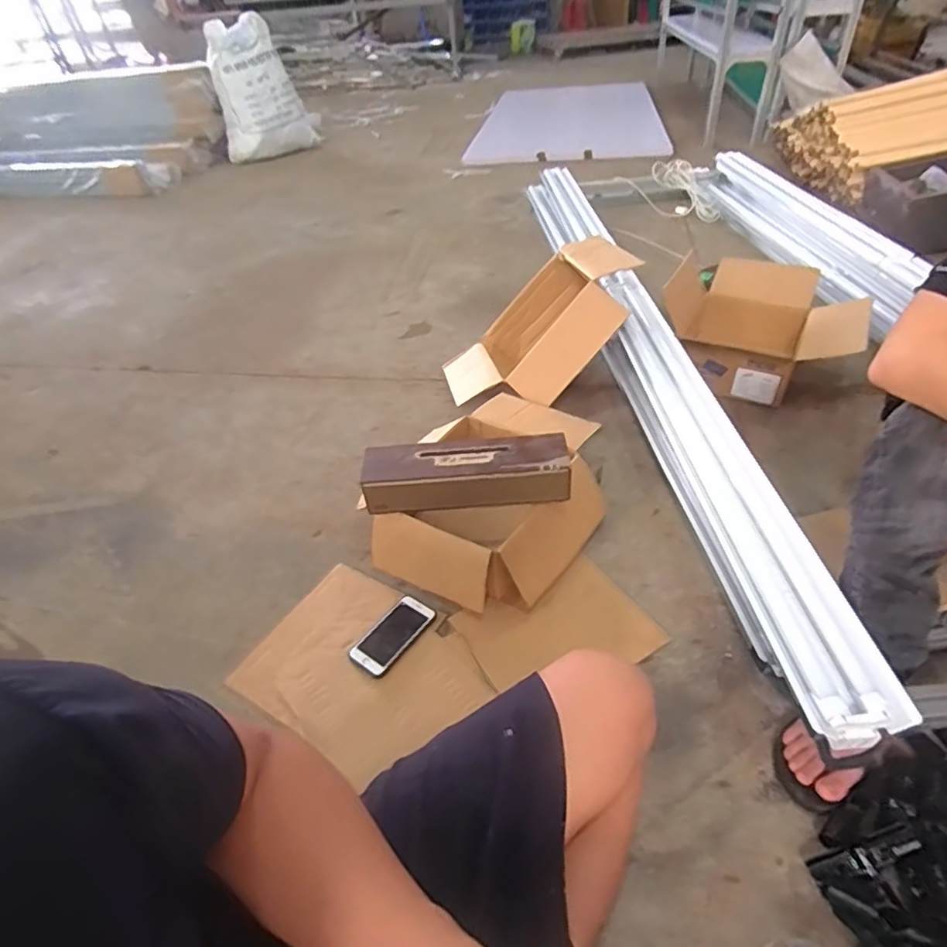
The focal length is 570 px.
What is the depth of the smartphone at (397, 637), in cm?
100.7
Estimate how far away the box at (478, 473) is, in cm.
104.5
